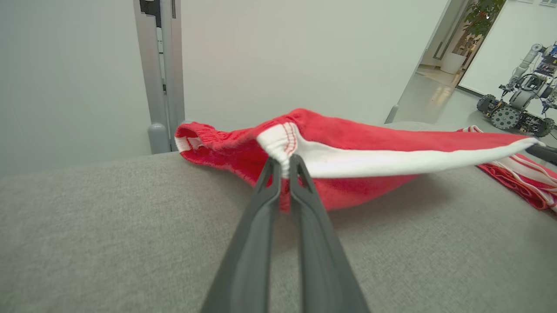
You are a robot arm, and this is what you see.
For this image, determine the depth of point [51, 202].
a. 10.6 centimeters
b. 23.0 centimeters
c. 15.6 centimeters
d. 33.9 centimeters
c.
For this image, determine the depth of point [381, 296].
a. 20.1 centimeters
b. 9.3 centimeters
c. 13.7 centimeters
c.
For this image, determine the depth of point [382, 208].
a. 45.7 centimeters
b. 30.8 centimeters
c. 67.7 centimeters
d. 20.8 centimeters
d.
For this image, determine the depth of point [176, 101].
a. 49.6 centimeters
b. 24.2 centimeters
a.
